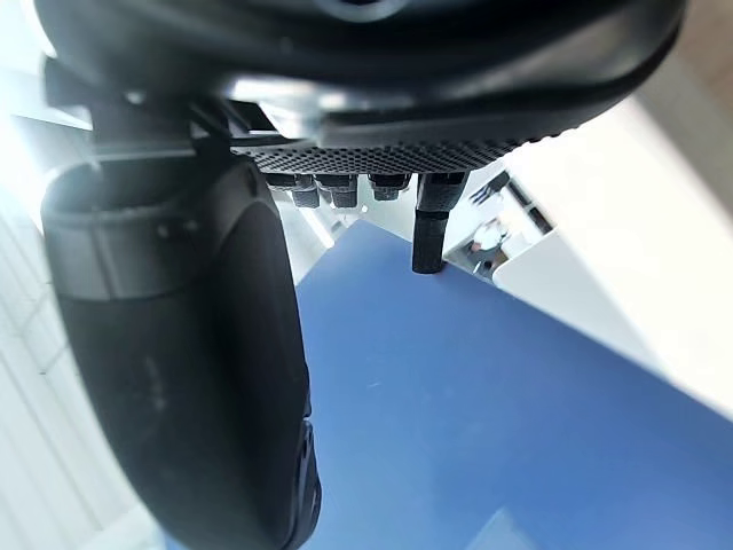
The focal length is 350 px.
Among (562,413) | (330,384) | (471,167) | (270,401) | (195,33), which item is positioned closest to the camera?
(195,33)

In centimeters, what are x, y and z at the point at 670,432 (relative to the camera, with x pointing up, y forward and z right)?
(-4.2, 9.3, 8.1)

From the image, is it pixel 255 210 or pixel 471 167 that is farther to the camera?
pixel 471 167

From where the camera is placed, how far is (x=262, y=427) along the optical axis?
0.06 meters

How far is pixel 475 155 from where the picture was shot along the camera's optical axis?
0.236ft

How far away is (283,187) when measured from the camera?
0.382ft

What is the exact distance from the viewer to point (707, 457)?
90 mm

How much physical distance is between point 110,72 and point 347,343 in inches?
4.76

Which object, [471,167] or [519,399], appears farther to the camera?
[519,399]

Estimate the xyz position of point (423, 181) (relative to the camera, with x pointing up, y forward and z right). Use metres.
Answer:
(0.034, 0.120, 0.018)

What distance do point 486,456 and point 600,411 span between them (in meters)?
0.04

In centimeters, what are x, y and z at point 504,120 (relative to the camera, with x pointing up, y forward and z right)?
(2.6, 5.6, 2.1)

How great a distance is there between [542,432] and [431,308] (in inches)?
2.23

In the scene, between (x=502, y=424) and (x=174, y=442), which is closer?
(x=174, y=442)

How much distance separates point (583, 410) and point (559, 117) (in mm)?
87

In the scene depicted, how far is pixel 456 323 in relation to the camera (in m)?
0.13

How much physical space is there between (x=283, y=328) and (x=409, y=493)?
0.293ft

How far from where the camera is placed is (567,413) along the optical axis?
0.10 meters

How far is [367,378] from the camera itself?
13.9cm

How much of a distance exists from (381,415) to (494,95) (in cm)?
11.3

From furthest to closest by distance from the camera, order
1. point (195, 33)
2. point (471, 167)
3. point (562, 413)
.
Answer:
point (562, 413), point (471, 167), point (195, 33)

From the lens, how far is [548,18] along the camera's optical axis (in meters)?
0.04

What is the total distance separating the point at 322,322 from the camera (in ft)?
0.54
